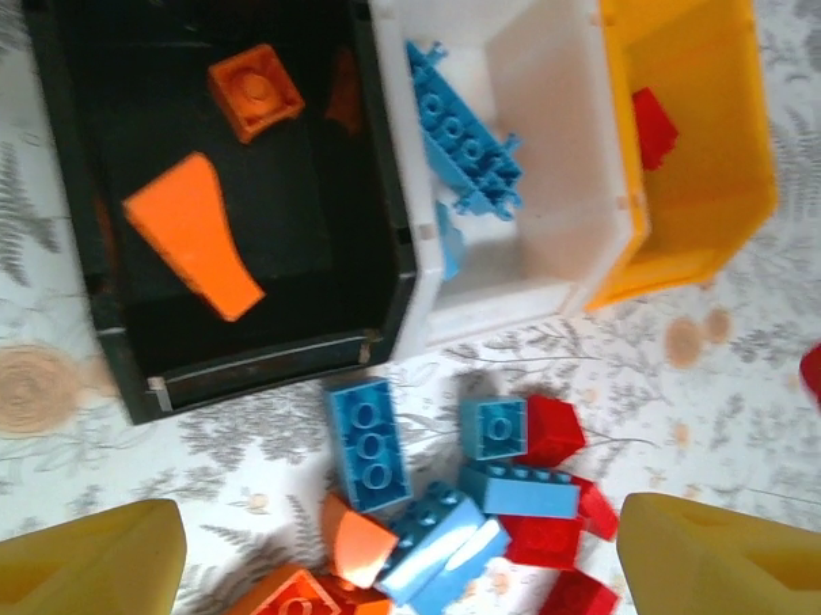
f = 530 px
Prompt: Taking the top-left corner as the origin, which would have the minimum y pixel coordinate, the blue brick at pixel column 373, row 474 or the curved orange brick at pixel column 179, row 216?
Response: The curved orange brick

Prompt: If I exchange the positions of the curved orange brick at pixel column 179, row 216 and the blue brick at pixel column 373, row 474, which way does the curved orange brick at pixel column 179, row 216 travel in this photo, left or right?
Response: Right

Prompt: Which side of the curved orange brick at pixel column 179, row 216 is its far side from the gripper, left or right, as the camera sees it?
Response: Left

